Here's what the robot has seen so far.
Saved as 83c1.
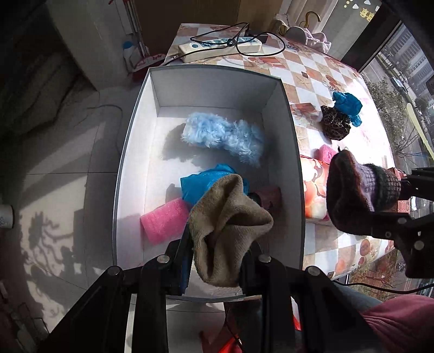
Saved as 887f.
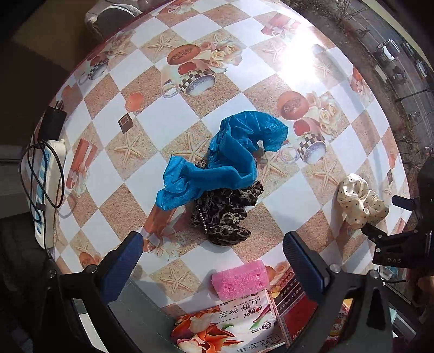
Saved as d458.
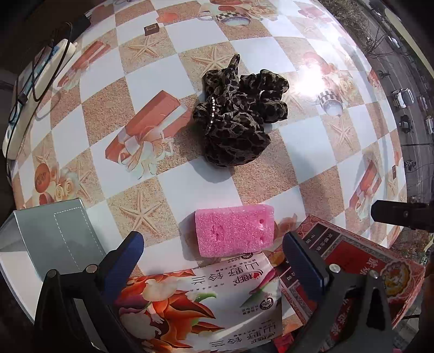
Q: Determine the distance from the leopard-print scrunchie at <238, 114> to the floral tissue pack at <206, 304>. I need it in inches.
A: 5.9 inches
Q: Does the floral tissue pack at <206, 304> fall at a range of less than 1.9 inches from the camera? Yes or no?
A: no
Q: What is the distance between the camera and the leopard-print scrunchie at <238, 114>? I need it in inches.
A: 4.8 inches
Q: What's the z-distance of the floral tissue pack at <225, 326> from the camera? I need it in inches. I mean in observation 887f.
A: 6.1 inches
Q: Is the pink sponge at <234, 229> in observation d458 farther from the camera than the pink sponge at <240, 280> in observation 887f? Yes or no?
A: no
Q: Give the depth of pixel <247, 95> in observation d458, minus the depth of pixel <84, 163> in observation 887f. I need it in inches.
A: -3.0 inches
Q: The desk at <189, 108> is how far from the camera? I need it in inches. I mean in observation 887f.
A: 7.7 inches
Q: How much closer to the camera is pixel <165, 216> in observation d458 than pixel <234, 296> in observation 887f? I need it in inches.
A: 1.2 inches
